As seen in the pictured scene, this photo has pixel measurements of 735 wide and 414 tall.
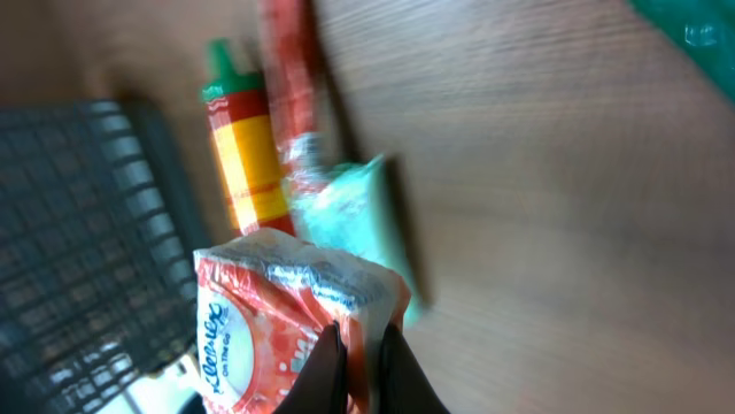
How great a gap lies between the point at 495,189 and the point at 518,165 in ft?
0.061

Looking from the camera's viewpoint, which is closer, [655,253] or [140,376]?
[655,253]

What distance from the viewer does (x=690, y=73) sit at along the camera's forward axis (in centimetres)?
12.2

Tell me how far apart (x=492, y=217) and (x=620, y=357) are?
0.294ft

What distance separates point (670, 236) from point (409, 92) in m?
0.133

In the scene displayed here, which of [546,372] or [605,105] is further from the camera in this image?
[546,372]

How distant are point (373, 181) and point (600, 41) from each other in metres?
0.127

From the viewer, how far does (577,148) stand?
0.156m

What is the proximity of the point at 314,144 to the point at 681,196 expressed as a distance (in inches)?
7.11

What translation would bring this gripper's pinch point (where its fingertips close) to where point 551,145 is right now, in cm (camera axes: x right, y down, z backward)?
(8.2, -6.1, -6.7)

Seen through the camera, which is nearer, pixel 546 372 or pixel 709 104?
pixel 709 104

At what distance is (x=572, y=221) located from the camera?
0.554 ft

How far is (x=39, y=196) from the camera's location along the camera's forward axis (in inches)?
14.92

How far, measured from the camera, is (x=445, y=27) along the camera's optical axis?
0.570 ft

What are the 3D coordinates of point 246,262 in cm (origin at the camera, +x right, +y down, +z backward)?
(-3.9, 1.9, -12.3)

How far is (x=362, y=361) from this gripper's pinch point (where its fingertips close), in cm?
1.3

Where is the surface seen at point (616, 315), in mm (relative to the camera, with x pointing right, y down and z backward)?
(118, 51, -172)

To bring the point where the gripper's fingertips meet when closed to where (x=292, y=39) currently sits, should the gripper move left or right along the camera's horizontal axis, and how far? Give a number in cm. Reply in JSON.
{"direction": "left", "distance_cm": 4.3}

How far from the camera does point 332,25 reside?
221mm

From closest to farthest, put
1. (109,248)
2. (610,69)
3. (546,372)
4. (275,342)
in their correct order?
(275,342)
(610,69)
(546,372)
(109,248)

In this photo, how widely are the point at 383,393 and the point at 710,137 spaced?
0.453 ft

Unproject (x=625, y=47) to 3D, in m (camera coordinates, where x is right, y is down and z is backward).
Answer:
(0.093, -0.056, -0.131)

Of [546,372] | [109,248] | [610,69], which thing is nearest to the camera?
[610,69]

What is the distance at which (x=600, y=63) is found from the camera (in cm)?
13.8

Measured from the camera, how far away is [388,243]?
0.773ft

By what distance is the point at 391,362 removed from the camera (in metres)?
0.071

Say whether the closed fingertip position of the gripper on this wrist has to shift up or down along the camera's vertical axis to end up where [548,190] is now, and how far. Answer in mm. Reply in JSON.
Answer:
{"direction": "up", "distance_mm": 42}
